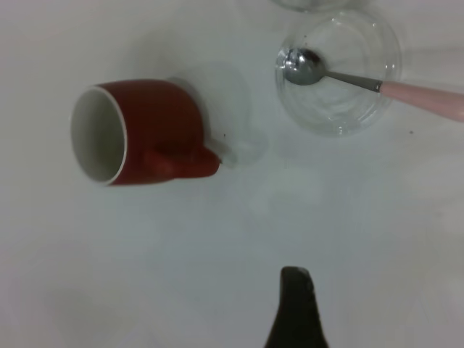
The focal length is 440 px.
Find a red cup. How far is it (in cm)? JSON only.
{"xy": [138, 133], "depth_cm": 33.5}
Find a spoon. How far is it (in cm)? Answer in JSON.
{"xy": [305, 69], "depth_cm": 32.9}
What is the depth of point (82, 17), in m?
0.493
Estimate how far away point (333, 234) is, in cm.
33.3
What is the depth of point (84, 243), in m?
0.560
